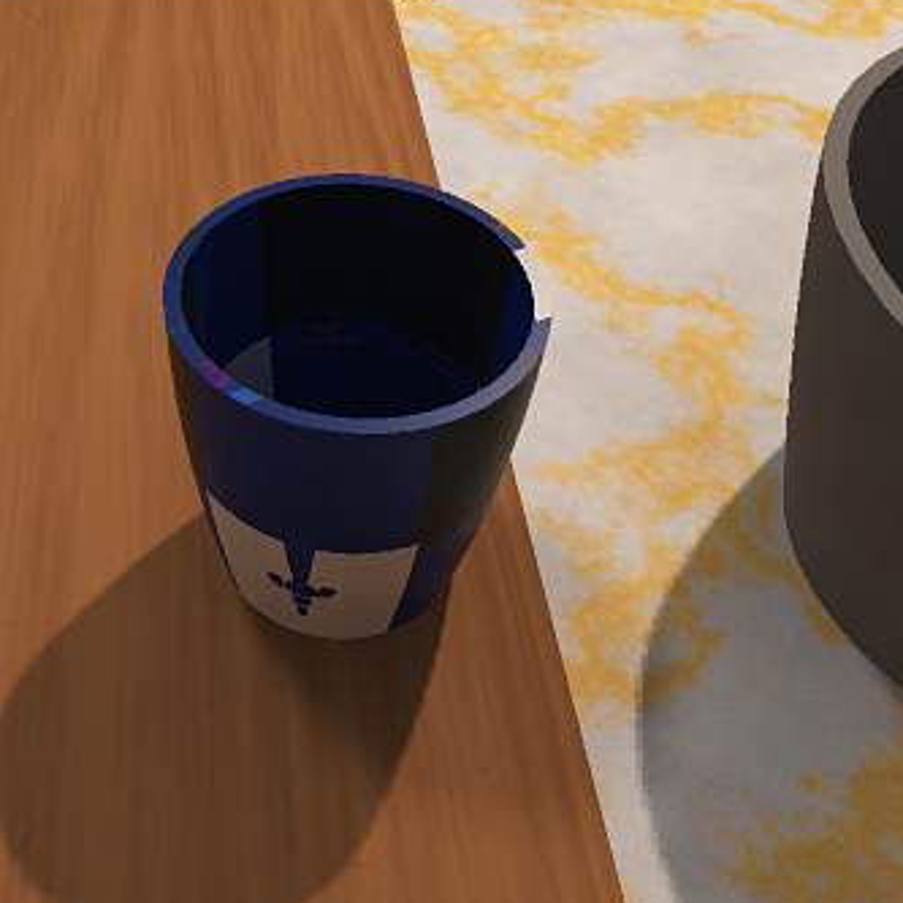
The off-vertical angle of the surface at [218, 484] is 6°.
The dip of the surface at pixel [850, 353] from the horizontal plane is 78°.
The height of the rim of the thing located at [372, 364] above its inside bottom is 8cm.
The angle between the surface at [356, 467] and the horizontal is 89°.
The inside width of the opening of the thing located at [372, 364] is 7cm.
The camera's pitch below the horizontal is 48°.
